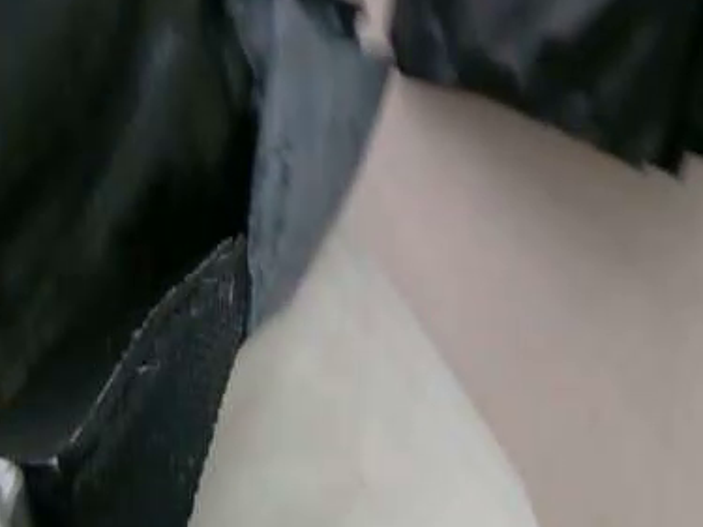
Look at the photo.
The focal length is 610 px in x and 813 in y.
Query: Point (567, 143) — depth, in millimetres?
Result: Roughly 459 mm from the viewpoint.
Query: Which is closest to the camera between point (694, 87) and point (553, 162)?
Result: Point (694, 87) is in front.
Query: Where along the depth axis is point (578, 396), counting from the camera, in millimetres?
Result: Close to 470 mm.
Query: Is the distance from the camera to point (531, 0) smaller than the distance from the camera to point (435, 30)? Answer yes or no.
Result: yes
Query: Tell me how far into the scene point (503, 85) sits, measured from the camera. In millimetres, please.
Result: Roughly 444 mm.
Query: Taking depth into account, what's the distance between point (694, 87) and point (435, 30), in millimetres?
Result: 228 mm
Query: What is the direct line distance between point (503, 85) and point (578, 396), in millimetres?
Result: 195 mm
